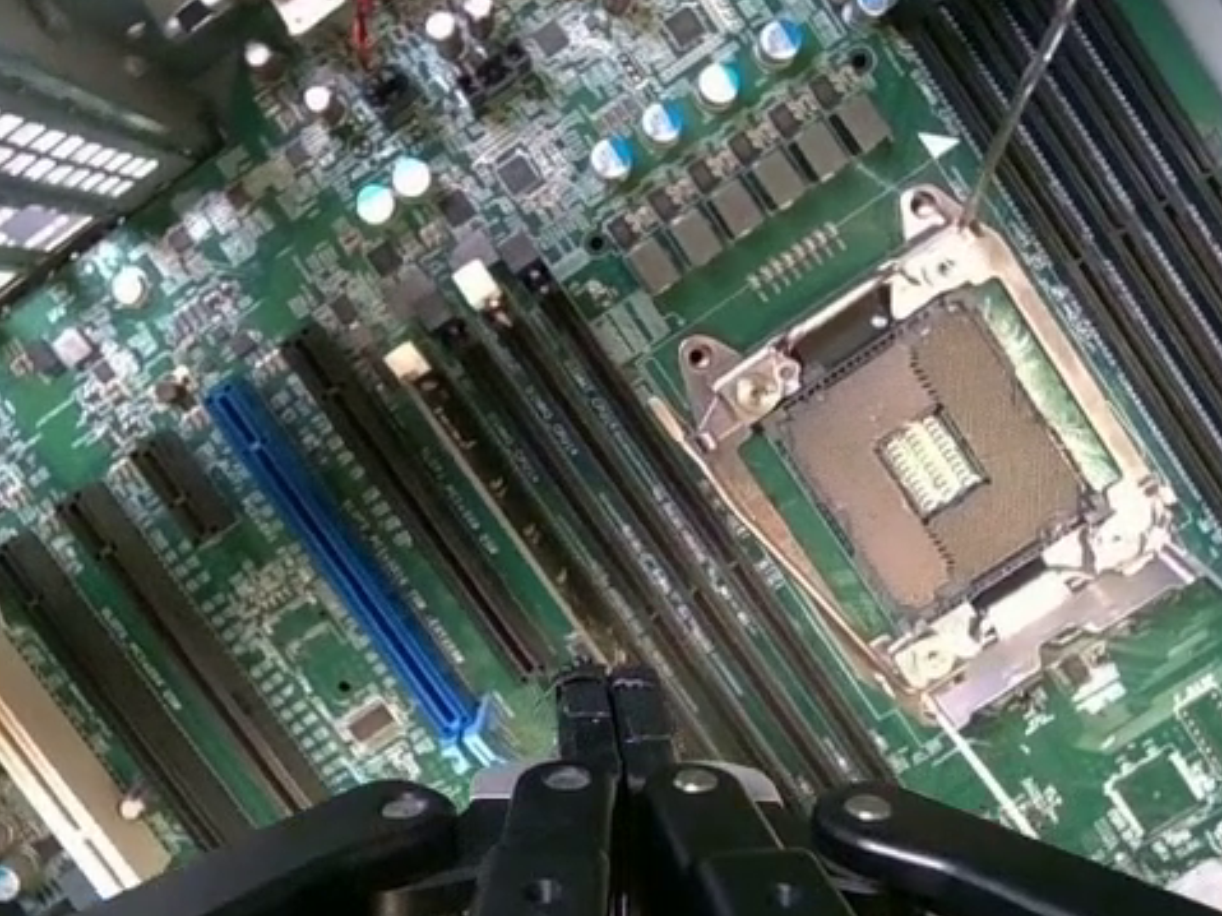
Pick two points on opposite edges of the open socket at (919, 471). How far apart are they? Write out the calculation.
Actual span ≈ 7.7 cm
Edges: (780, 563), (1085, 362)
Apparent span = √((1085 − 780)² + (563 − 362)²) = 365 px
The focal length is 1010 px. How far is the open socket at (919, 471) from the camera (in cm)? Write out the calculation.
Distance from the camera = focal length × actual span / apparent span = 1010 × 7.7 / 365 = 21.3 cm
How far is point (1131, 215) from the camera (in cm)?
20.9
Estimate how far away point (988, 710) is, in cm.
22.1
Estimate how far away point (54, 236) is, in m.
0.207
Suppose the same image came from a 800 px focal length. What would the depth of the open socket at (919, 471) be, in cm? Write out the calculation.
Distance from the camera = focal length × actual span / apparent span = 800 × 7.7 / 365 = 16.9 cm
